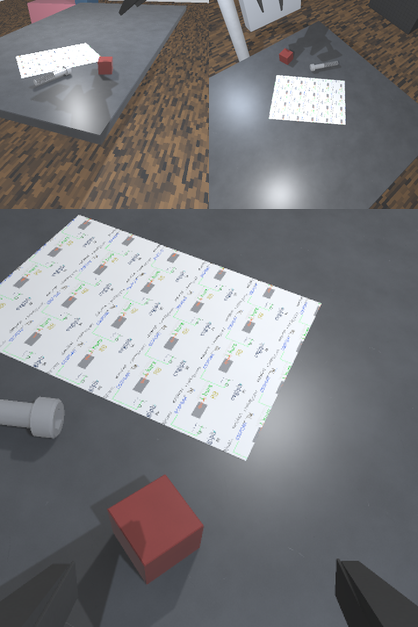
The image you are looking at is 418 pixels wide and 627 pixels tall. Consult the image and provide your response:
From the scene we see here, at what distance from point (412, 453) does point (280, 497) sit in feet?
0.409

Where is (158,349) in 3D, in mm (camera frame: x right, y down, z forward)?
(-47, -64, 429)

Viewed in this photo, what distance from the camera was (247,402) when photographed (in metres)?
0.403

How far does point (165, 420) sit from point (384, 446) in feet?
0.611

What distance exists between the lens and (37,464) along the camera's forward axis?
1.161 feet

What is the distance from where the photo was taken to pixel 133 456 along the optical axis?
0.364m

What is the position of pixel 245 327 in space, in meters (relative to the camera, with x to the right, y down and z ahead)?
(0.036, -0.090, 0.454)

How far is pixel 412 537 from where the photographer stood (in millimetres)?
345

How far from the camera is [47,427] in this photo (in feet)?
1.136

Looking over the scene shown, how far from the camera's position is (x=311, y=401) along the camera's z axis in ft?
1.343

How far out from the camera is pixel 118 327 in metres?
0.440

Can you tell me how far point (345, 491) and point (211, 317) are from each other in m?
0.212

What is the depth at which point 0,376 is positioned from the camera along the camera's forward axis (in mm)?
397

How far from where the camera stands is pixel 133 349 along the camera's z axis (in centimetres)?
42.7

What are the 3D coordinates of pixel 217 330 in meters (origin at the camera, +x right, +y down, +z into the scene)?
(0.008, -0.085, 0.448)
